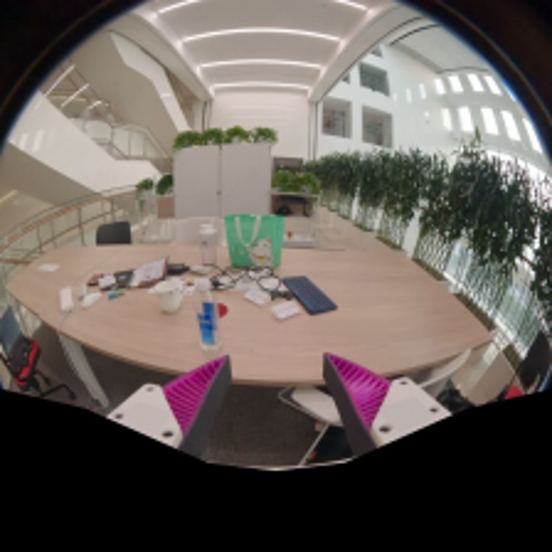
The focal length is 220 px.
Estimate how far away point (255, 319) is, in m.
0.713
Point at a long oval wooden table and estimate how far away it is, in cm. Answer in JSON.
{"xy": [370, 316], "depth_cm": 74.9}
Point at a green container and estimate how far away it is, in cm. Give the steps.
Pixel: (255, 240)
Edges: (227, 241), (282, 241)
Span in pixels = 282 − 227 = 55 px
Physical span ≈ 26.7 cm
Depth = focal length × physical span / span in pixels = 220 × 26.7 / 55 = 106.8 cm
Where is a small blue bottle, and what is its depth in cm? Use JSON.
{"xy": [210, 321], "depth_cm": 52.4}
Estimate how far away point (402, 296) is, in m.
0.893
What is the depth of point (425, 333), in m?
0.640
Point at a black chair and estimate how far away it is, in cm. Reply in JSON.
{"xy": [112, 235], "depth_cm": 169.0}
